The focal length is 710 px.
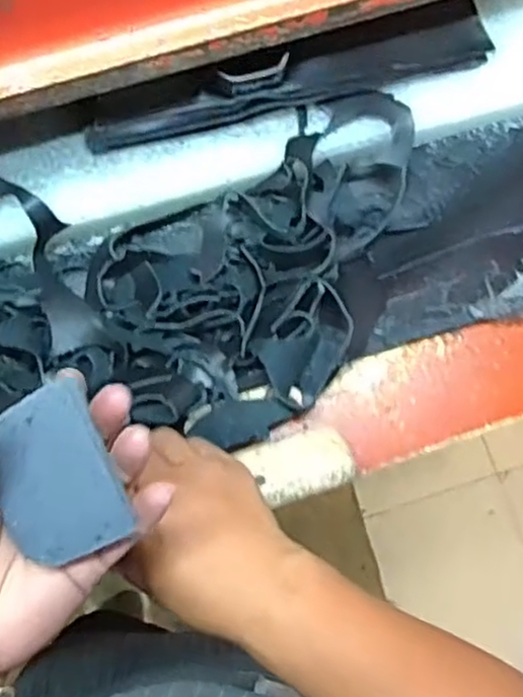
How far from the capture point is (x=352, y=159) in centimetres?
51.3

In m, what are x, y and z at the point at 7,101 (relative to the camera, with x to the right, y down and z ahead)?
(-0.156, -0.152, 0.427)

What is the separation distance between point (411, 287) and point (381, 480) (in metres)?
1.013

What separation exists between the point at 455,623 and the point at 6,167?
1326 mm

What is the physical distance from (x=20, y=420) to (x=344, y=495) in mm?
1133

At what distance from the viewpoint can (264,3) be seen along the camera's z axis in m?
0.448

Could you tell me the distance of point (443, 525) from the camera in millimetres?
1491

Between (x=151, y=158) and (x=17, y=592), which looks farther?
(x=151, y=158)

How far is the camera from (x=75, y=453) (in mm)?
307

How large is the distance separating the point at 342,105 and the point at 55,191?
212 millimetres

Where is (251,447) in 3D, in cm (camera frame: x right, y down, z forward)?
(-0.6, 6.3, 45.4)

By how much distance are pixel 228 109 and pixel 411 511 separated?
3.785 feet

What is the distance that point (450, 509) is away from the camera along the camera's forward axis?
4.898ft

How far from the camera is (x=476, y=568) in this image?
4.888 ft

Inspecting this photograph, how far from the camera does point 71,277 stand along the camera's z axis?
19.69 inches

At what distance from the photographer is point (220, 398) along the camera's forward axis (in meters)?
0.466

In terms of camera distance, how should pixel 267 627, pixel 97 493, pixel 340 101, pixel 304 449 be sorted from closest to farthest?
pixel 97 493 → pixel 267 627 → pixel 304 449 → pixel 340 101

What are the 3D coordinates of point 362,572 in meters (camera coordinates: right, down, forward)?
(0.186, 0.415, 1.334)

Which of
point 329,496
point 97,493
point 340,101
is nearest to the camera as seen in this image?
point 97,493

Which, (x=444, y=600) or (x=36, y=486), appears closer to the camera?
(x=36, y=486)

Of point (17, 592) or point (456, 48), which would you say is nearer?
point (17, 592)

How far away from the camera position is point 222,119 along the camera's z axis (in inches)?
19.52

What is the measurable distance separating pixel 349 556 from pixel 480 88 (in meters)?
0.979
